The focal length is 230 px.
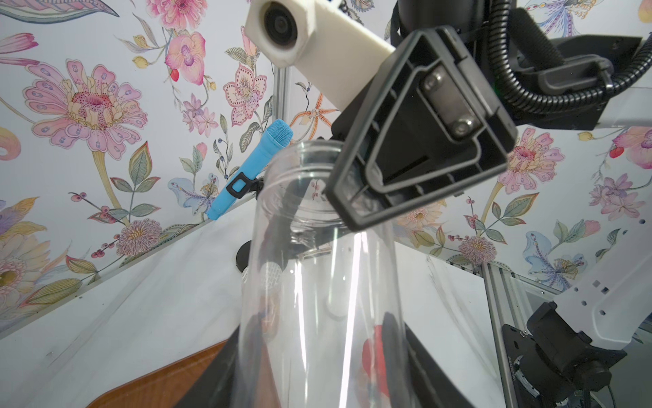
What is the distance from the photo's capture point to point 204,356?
347 millimetres

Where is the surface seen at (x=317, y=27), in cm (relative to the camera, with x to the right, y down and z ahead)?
(-0.3, -8.2, 11.6)

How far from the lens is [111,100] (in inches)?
15.70

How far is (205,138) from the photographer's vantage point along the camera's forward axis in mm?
590

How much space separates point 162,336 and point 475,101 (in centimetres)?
49.0

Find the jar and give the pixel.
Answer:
(318, 282)

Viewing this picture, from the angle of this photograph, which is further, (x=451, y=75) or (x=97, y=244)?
(x=97, y=244)

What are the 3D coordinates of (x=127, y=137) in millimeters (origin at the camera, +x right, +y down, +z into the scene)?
(-374, -110, 436)

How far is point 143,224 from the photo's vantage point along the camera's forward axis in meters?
0.510

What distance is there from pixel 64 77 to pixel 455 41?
52.0 centimetres

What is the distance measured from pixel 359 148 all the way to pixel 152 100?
1.807 feet

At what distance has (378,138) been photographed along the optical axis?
2.74 inches

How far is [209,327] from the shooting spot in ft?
1.289

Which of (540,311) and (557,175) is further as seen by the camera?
(557,175)

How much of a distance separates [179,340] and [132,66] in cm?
45.4

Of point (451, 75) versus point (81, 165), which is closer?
point (451, 75)

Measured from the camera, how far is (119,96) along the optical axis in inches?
16.01

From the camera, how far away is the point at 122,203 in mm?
460
